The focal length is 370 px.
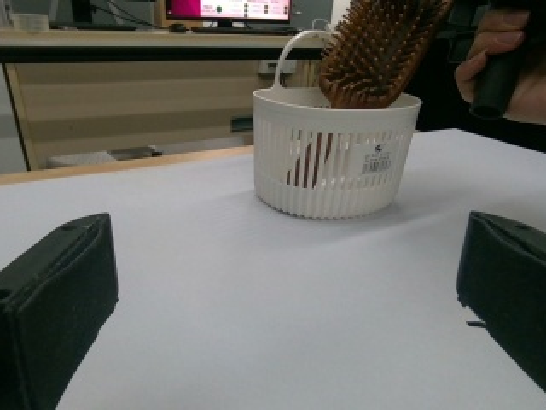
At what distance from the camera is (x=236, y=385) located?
18.1cm

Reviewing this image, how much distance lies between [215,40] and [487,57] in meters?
1.277

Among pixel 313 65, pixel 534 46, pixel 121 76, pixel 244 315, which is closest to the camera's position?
pixel 244 315

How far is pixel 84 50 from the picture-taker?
3.102 ft

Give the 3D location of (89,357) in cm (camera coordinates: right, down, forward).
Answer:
(-9.6, 8.0, 18.7)

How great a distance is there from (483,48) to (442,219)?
0.491 feet

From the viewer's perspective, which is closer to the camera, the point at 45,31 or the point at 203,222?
the point at 203,222

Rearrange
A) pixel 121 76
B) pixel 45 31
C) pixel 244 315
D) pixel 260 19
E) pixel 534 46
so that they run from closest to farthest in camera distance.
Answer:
pixel 244 315, pixel 534 46, pixel 45 31, pixel 121 76, pixel 260 19

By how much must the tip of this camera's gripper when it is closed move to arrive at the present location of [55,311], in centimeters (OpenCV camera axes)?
(-4.0, 1.2, -5.1)

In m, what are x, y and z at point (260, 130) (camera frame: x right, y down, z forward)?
(-0.012, -0.068, 0.339)

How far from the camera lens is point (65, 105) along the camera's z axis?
4.109ft

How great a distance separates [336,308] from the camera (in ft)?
0.781

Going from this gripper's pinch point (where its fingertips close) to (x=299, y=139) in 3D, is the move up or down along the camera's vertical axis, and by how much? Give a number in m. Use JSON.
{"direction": "up", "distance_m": 0.062}

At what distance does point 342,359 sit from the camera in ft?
0.659

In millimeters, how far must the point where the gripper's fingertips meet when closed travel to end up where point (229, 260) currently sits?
171

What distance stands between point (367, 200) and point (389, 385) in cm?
18.3

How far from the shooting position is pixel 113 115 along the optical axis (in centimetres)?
135.3

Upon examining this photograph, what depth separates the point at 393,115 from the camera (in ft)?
1.021

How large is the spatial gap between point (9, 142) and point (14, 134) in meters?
0.034

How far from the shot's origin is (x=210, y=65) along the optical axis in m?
1.465

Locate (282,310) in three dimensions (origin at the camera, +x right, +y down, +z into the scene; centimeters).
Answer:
(0.5, 6.6, 23.3)

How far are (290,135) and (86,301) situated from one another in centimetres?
25.8

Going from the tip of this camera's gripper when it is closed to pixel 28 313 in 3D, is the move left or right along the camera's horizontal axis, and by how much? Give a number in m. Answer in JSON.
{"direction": "left", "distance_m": 0.040}

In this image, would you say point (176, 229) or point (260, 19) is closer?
point (176, 229)

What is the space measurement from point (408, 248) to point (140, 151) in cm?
135.3

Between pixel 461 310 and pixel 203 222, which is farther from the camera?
pixel 203 222

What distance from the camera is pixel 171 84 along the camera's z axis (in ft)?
4.644
